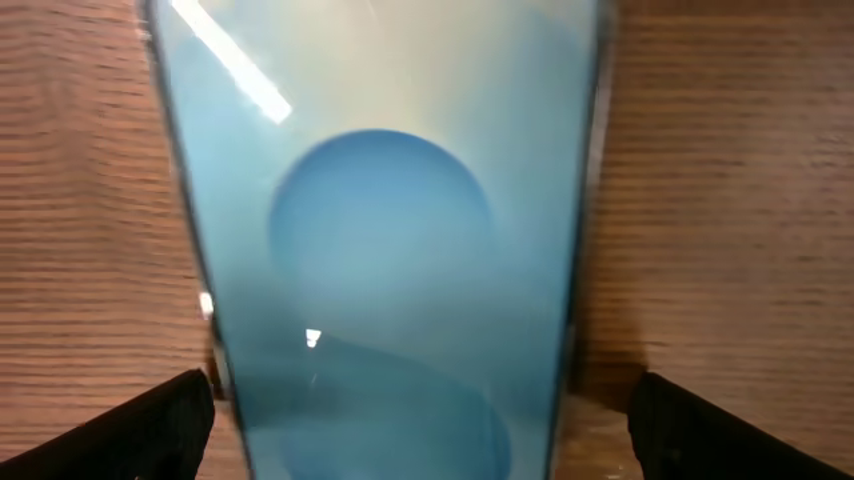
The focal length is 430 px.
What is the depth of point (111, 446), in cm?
6.5
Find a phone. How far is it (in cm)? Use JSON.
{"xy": [380, 118], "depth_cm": 7.6}
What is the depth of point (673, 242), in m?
0.084
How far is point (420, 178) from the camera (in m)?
0.079
